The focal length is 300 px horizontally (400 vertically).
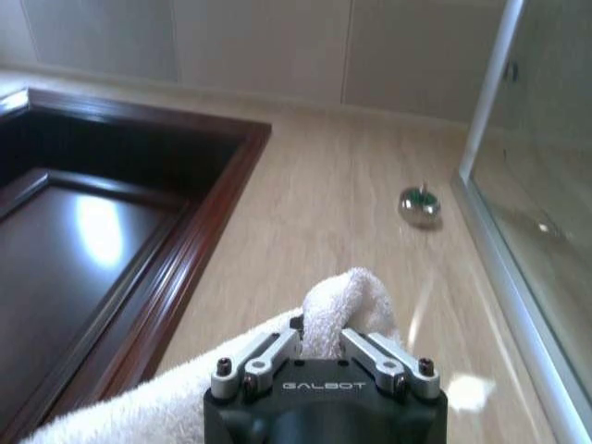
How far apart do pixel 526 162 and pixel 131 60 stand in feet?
3.996

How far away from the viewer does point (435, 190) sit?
2.367 feet

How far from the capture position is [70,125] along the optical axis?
0.889m

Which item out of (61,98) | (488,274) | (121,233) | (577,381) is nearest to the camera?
(577,381)

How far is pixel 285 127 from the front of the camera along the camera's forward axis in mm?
918

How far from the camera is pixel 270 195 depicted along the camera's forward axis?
0.666 metres

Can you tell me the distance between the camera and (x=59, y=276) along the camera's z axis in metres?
0.616

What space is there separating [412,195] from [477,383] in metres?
0.341

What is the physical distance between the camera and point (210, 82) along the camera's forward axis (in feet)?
3.495

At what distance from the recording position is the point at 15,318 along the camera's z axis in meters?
0.536

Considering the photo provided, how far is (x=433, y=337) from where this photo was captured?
42.3 centimetres

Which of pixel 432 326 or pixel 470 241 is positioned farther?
pixel 470 241

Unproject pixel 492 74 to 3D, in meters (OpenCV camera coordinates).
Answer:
(0.406, -0.238, 0.632)

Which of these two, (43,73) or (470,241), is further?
(43,73)

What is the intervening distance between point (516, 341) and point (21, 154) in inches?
49.46

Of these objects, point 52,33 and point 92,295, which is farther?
point 52,33

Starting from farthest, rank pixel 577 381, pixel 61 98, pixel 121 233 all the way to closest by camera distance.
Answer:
1. pixel 61 98
2. pixel 121 233
3. pixel 577 381

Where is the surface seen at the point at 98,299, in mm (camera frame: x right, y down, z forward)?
(-392, 108, 580)

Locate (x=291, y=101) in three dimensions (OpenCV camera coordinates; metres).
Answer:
(-0.028, -0.323, 1.045)

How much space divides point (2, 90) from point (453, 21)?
4.831ft

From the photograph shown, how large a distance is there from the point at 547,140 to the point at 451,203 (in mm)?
193

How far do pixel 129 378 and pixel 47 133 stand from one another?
0.876 m

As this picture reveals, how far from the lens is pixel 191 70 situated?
1060mm
